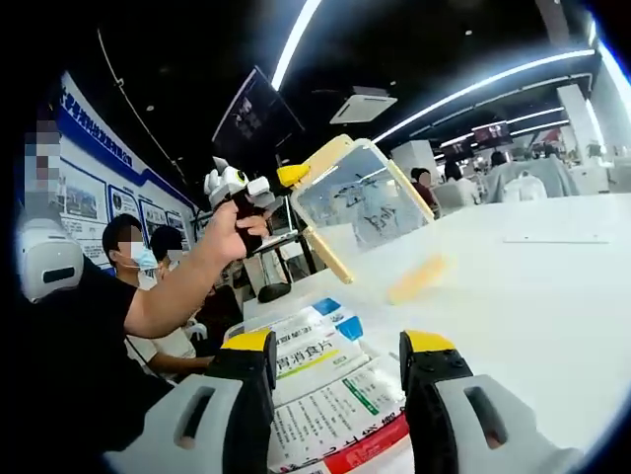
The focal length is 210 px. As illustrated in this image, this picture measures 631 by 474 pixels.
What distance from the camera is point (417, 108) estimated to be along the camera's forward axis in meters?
3.522

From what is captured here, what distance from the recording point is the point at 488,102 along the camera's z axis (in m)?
3.158

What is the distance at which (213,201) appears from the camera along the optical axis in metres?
0.302

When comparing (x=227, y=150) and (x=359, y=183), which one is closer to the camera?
(x=359, y=183)

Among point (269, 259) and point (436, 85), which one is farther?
point (436, 85)

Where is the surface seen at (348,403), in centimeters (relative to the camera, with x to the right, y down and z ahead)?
(0.7, 10.6, 10.6)

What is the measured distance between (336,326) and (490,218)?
0.710m

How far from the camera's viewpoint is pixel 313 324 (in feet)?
0.719

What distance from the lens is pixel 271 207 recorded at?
13.37 inches

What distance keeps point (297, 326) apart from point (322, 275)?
387 mm

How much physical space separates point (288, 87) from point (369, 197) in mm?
2935

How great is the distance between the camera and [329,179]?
0.297 meters

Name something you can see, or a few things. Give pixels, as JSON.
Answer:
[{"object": "clear lid", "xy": [365, 212]}, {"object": "white table", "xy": [532, 296]}, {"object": "mask", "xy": [147, 259]}]

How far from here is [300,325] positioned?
0.224m

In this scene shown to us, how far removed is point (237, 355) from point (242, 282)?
2.232 meters

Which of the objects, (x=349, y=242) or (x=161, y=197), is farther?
(x=161, y=197)

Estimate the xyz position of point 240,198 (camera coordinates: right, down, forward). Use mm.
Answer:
(-149, -63, 288)

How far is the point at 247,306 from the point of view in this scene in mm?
508
